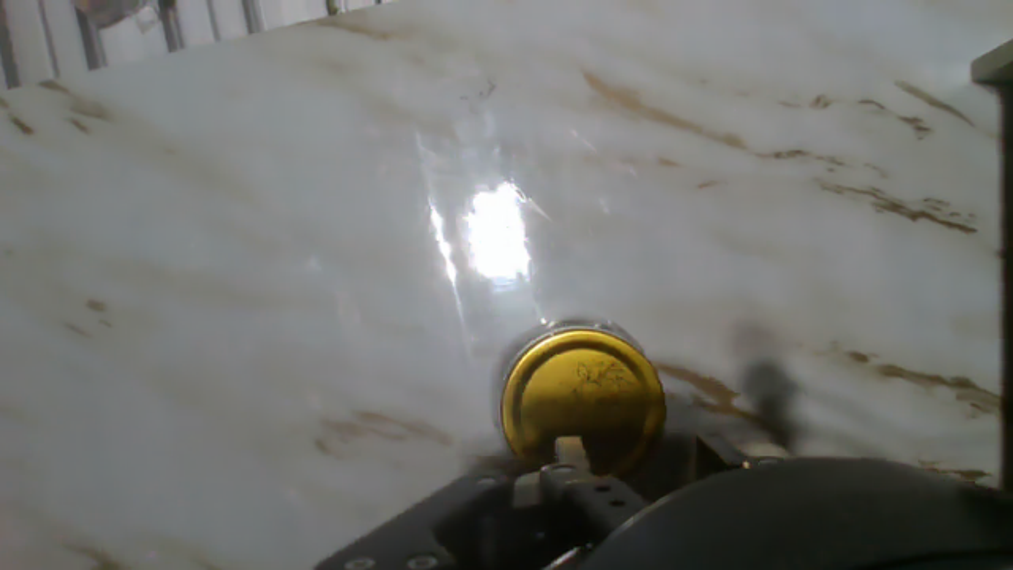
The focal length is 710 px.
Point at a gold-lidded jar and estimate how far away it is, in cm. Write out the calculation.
Position in the image: (578, 374)
Opposite edges: (501, 393), (664, 400)
Apparent size = √((664 - 501)² + (400 - 393)²) = 163 px
Physical size ≈ 7.0 cm
Depth = focal length · physical size / apparent size = 710 · 7.0 / 163 = 30.5 cm
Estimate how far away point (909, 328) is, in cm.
39.3
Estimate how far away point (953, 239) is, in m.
0.394
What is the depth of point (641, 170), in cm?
39.3
